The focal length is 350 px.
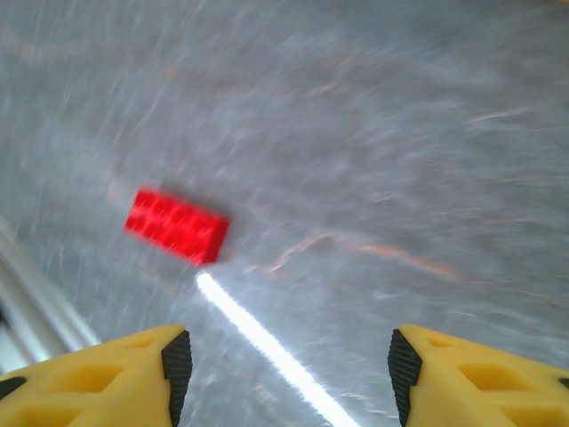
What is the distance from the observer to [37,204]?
0.283 m

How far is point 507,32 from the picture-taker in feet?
0.635

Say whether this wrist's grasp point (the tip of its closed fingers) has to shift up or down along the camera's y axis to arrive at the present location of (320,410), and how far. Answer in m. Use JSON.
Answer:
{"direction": "down", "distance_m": 0.080}

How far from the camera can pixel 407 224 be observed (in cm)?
19.7

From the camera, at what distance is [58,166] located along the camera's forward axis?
281 mm

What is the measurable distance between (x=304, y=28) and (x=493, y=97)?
0.125 meters

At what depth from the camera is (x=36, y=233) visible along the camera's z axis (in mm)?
279

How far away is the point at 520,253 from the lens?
0.179 meters

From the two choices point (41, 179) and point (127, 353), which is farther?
point (41, 179)

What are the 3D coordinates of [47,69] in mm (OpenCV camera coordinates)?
(-208, -122, 298)

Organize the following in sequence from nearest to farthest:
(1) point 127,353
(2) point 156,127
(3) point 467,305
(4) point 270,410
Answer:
(1) point 127,353 → (3) point 467,305 → (4) point 270,410 → (2) point 156,127

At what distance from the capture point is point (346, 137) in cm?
21.3

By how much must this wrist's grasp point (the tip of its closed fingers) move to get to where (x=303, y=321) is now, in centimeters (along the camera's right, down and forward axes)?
(0.9, 3.1, 11.4)

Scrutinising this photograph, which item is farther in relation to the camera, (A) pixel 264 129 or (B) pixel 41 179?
(B) pixel 41 179

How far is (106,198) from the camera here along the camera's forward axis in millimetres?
262

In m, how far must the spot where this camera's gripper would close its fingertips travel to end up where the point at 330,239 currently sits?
0.119

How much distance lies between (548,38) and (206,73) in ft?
0.687

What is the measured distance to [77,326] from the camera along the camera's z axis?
0.838 ft

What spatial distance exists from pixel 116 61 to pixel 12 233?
167mm

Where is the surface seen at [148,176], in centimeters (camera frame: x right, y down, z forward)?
(-10.2, -2.5, 25.3)

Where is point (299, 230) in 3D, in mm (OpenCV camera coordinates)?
(7, 12, 215)

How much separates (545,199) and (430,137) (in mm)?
66

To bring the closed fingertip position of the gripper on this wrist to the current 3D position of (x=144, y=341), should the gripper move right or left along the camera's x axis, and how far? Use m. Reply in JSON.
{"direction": "left", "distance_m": 0.033}

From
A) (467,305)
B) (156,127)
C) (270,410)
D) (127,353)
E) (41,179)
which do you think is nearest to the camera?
(127,353)

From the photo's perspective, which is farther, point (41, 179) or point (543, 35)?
point (41, 179)

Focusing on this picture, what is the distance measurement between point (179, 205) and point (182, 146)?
51 millimetres

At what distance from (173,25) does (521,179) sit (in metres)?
0.258
